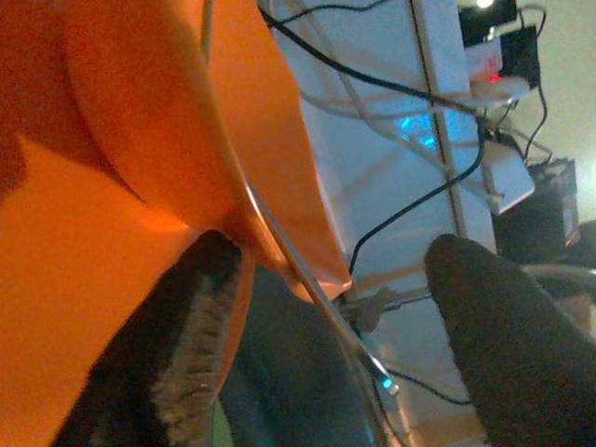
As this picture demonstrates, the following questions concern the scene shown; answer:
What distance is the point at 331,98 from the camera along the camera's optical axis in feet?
1.43

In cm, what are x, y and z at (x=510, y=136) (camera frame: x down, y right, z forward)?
(-11.6, 26.8, 48.1)

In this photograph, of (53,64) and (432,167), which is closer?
(53,64)

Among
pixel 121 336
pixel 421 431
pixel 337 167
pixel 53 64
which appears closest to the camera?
pixel 121 336

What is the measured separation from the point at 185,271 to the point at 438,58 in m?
0.42

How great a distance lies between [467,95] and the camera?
16.69 inches

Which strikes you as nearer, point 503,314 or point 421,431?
point 503,314

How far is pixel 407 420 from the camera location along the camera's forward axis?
2.312ft

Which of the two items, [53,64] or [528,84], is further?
[528,84]

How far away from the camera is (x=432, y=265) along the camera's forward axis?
9.8cm

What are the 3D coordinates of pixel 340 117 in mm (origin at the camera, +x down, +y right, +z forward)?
(-129, 45, 447)

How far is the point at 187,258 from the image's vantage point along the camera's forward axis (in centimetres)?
8.1

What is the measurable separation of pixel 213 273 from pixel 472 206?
472 millimetres

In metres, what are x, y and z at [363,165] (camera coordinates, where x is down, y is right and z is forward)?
(-0.076, 0.077, 0.472)

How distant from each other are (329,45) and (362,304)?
1.053ft

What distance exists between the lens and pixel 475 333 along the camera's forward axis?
74 mm

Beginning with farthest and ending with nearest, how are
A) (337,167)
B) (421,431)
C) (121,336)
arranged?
(421,431)
(337,167)
(121,336)

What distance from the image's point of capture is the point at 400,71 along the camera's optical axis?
0.41 metres

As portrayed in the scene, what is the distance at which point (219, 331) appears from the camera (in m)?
0.07

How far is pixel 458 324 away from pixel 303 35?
1.275 ft

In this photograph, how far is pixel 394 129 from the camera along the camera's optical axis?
444mm

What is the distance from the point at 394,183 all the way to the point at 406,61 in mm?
144
